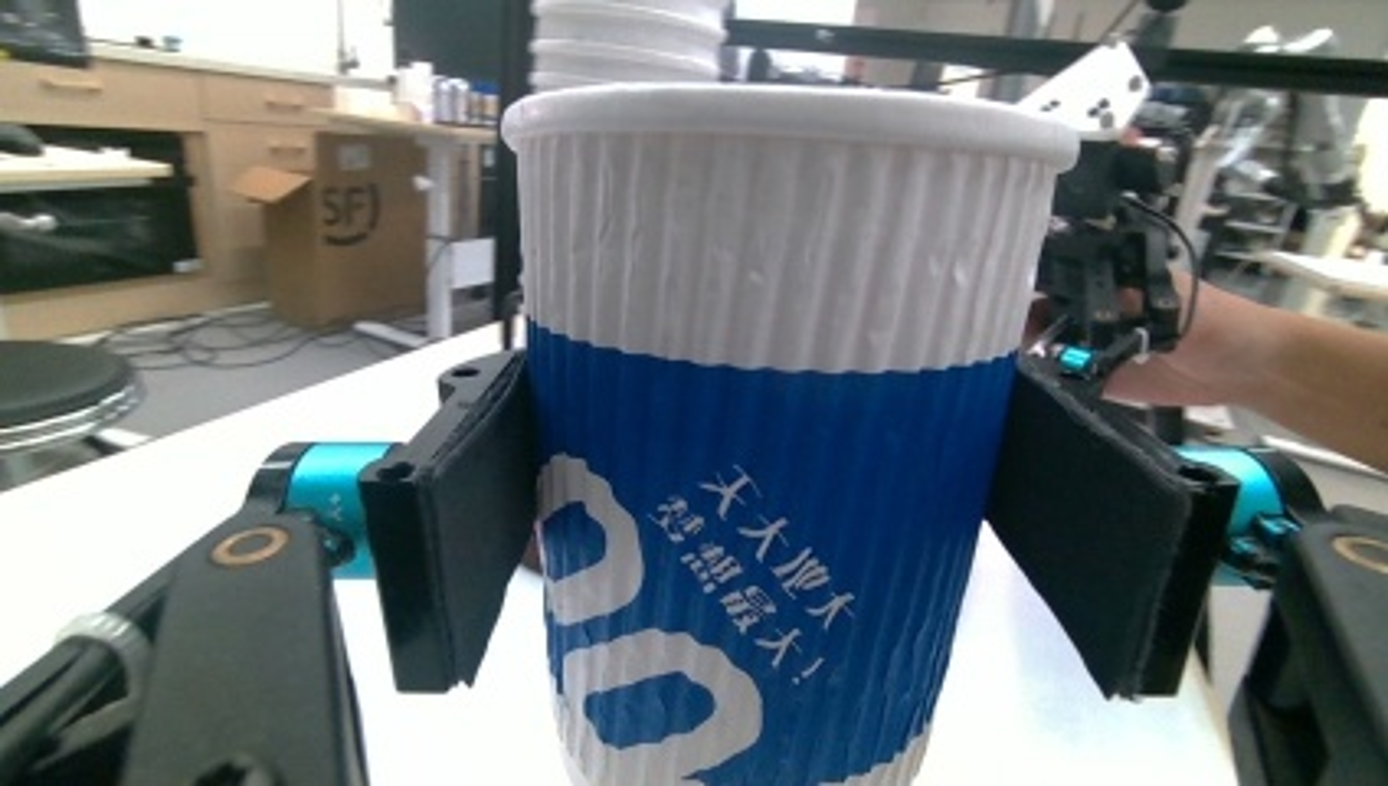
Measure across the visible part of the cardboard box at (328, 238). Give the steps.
Physical size ~ 61.1 cm
Endpoints: (328, 132), (328, 322)
Size in the image = 322 - 132 = 190 px
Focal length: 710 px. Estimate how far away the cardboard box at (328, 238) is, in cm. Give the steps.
Distance from the camera = focal length * physical size / size in the image = 710 * 61.1 / 190 = 228.3 cm
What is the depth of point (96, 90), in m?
2.016
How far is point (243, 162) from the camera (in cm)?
242.1
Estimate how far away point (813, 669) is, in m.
0.078
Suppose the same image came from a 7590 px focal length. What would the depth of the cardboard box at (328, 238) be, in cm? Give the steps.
Distance from the camera = focal length * physical size / size in the image = 7590 * 61.1 / 190 = 2440.8 cm
